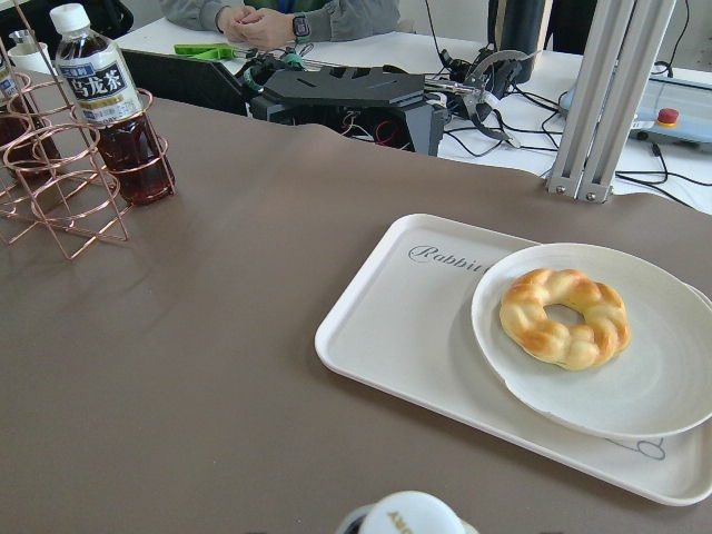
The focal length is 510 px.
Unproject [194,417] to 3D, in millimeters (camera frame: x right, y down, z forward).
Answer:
(-128, 120, 403)

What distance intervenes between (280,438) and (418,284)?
0.649 ft

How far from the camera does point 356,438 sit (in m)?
0.386

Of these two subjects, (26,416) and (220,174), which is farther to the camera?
(220,174)

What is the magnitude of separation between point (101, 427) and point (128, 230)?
25.0 centimetres

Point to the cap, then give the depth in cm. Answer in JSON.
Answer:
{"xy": [401, 513], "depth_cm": 14.2}

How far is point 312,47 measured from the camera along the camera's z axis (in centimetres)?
125.1

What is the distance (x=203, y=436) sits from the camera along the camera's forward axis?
391 millimetres

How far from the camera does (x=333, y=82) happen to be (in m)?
0.791

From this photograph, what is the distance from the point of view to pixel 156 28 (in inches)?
54.33

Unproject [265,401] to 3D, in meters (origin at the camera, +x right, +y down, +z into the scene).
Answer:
(-0.074, 0.109, 0.412)

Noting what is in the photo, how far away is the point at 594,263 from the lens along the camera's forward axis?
0.487 metres

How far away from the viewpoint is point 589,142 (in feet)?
1.784

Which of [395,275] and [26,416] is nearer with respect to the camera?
[26,416]

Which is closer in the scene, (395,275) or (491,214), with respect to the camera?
(395,275)

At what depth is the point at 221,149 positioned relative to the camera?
0.699 m

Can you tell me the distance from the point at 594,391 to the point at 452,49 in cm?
100.3

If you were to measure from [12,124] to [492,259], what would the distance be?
0.563m
